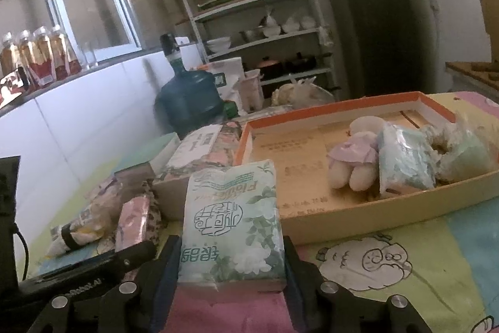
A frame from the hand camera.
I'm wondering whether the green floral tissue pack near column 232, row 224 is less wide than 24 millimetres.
Nope.
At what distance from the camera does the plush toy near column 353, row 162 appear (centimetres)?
19.8 centimetres.
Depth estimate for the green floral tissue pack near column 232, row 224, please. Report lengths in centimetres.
11.7 centimetres.
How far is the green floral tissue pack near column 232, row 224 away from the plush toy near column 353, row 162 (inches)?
5.6 inches.
